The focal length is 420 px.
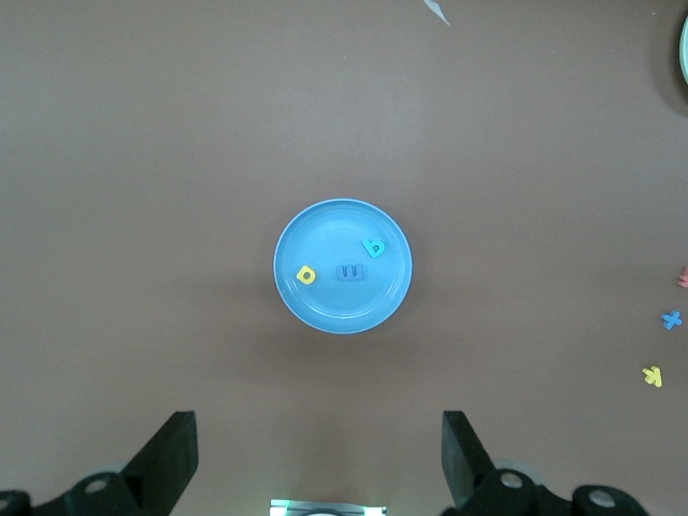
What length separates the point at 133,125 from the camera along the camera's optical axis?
23.22 inches

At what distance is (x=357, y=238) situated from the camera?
61.0 centimetres

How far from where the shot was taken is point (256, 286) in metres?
0.631

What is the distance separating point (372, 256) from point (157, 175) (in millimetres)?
334

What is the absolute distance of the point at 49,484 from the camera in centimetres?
69.5

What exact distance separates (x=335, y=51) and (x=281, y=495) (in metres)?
0.701

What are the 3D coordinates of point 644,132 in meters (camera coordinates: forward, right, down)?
(0.586, 0.422, -0.185)

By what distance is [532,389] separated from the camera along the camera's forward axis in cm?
65.9

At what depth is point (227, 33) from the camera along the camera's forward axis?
0.567 m

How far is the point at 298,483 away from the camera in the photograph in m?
0.692

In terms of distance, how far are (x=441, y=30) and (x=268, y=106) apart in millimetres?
259

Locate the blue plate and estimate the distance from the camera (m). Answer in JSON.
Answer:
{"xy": [324, 312], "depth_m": 0.627}

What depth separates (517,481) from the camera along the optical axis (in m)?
0.102

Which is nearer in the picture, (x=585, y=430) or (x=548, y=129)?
(x=548, y=129)

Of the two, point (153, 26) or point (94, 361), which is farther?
point (94, 361)

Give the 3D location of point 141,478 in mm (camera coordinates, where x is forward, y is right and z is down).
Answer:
(113, -56, 59)

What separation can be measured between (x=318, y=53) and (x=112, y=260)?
429 millimetres
